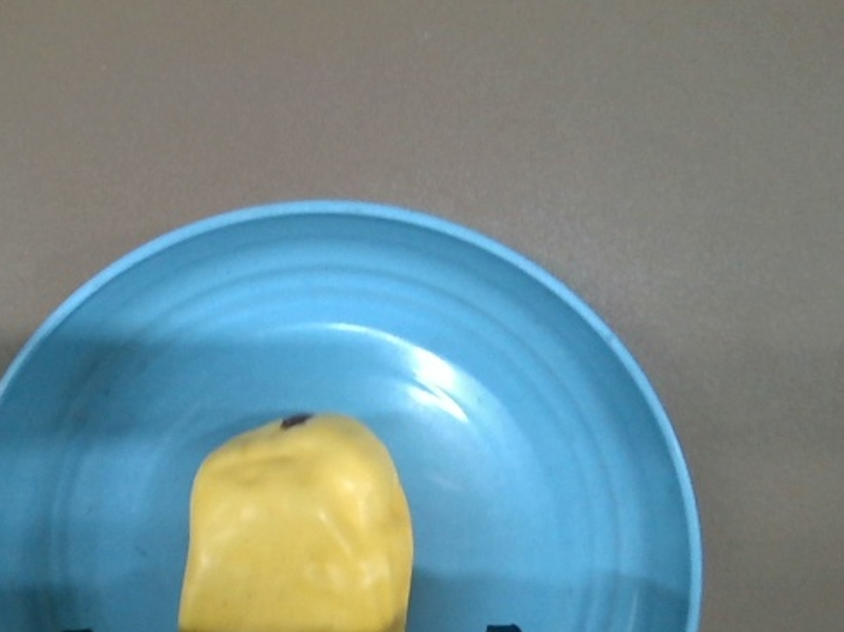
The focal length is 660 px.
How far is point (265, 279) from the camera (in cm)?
17.7
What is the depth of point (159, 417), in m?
0.186
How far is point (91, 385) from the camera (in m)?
0.181
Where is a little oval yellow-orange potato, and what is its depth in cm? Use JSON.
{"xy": [299, 552], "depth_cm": 14.6}
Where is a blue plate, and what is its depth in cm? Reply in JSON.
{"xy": [386, 316], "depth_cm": 18.1}
